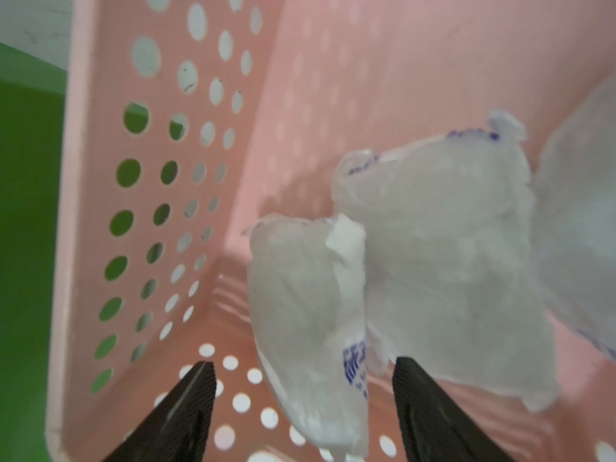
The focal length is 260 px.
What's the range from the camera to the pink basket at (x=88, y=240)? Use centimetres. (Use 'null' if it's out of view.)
6.8

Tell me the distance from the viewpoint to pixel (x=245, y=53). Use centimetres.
10.5

